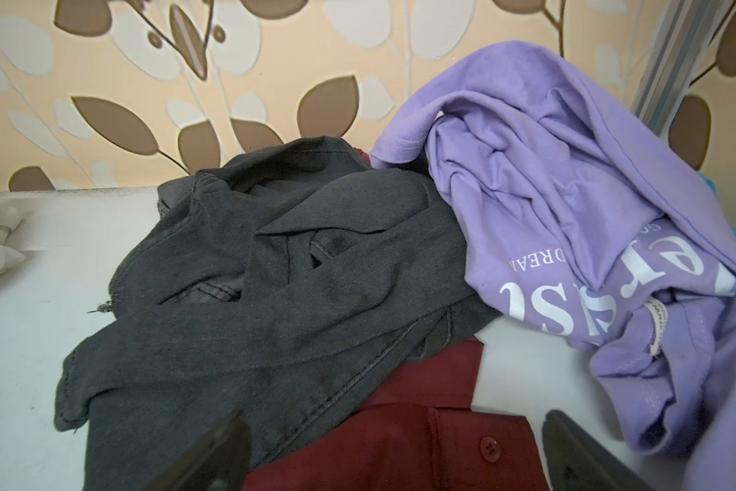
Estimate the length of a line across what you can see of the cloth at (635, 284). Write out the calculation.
Actual size: about 12.9 cm
Edges: (576, 341), (718, 206)
Apparent size = sqrt((718 - 576)^2 + (341 - 206)^2) = 196 px
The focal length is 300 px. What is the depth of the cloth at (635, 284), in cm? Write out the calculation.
Distance = focal length * actual size / apparent size = 300 * 12.9 / 196 = 19.7 cm
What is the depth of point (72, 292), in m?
0.289
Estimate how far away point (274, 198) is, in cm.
25.9
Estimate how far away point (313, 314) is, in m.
0.200
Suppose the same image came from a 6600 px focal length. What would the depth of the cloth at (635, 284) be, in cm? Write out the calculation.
Distance = focal length * actual size / apparent size = 6600 * 12.9 / 196 = 434.4 cm
